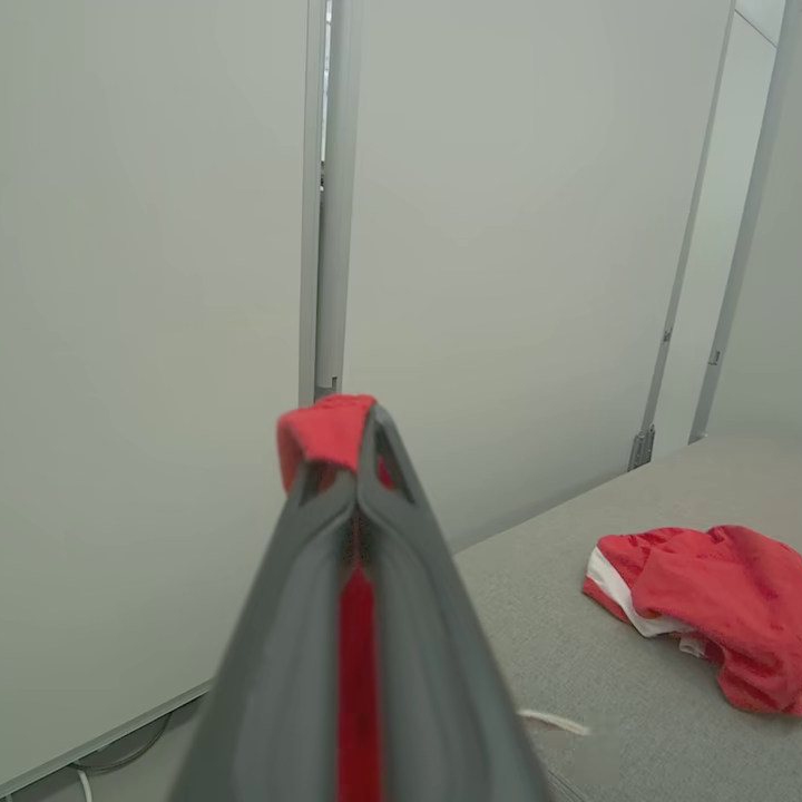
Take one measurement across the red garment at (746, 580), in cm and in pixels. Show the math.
Physical size ≈ 12.8 cm
Edge pixels: (693, 652), (776, 542)
Apparent size = √((776 − 693)² + (652 − 542)²) = 138 px
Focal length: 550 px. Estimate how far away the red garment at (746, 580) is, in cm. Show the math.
Depth = focal length × physical size / apparent size = 550 × 12.8 / 138 = 51.0 cm
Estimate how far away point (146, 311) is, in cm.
58.9
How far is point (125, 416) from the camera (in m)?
0.60
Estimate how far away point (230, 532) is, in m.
0.74
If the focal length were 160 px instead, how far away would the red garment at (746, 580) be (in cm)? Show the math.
Depth = focal length × physical size / apparent size = 160 × 12.8 / 138 = 14.8 cm
